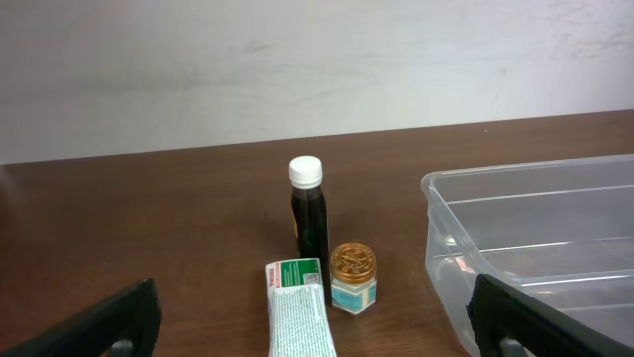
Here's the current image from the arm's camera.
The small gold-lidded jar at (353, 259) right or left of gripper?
right
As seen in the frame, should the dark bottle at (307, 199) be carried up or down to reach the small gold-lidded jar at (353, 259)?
down
